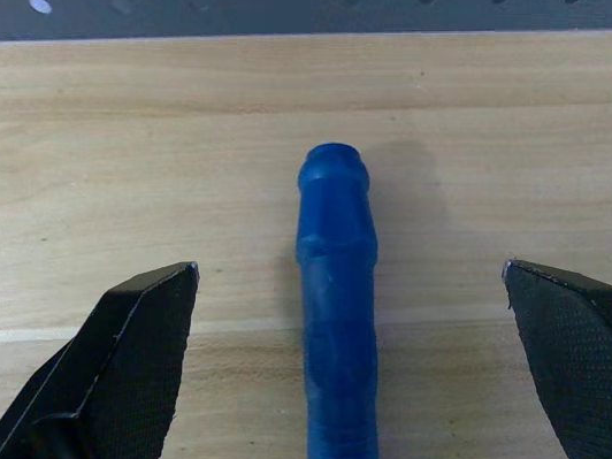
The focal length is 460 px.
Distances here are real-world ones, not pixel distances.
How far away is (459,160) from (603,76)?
66 mm

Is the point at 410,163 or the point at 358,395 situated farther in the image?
the point at 410,163

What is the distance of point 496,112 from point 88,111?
140 millimetres

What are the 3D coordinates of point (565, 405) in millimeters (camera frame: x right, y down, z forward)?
(46, 31, 78)

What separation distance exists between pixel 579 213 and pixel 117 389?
0.142 meters

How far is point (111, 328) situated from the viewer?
0.222 feet

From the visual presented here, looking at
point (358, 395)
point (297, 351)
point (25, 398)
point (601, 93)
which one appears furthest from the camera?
point (601, 93)

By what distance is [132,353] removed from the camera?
0.069 metres

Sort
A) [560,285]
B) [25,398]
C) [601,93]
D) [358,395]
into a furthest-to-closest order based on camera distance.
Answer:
[601,93] > [358,395] > [560,285] > [25,398]

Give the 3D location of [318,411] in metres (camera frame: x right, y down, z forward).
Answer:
(0.003, 0.044, 0.107)

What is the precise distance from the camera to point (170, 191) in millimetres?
145

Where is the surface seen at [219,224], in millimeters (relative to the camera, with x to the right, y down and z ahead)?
(-27, -1, 141)

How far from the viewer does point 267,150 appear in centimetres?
15.0

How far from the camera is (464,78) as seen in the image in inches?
6.26

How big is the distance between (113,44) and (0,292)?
93 millimetres

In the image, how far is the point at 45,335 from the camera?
130 millimetres

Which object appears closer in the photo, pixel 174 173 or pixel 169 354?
pixel 169 354

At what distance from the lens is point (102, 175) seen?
0.482 feet

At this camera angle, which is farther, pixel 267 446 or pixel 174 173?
pixel 174 173

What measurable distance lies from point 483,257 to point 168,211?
0.099 meters

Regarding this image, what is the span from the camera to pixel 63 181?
0.146 meters

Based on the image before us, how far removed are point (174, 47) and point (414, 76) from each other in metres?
0.086

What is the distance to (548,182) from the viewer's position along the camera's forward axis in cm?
14.7
